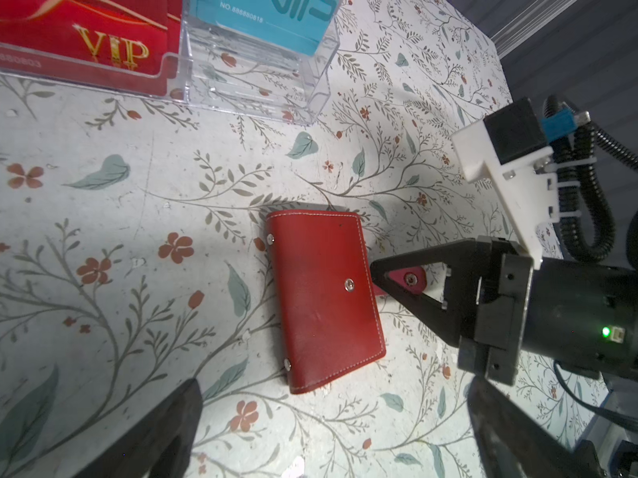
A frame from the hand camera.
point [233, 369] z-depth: 155mm
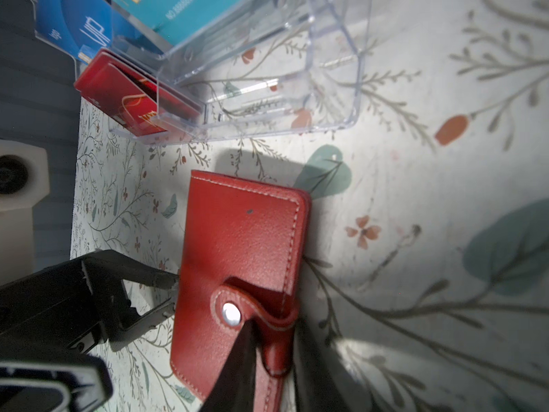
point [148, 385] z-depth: 202mm
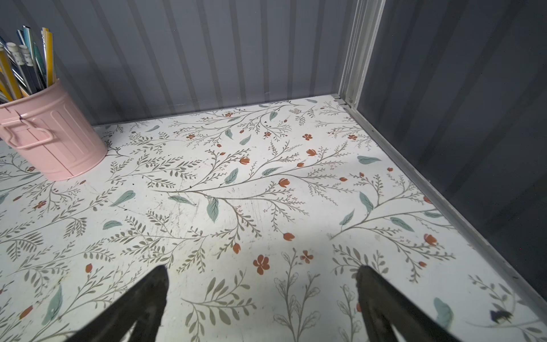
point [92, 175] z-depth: 300mm
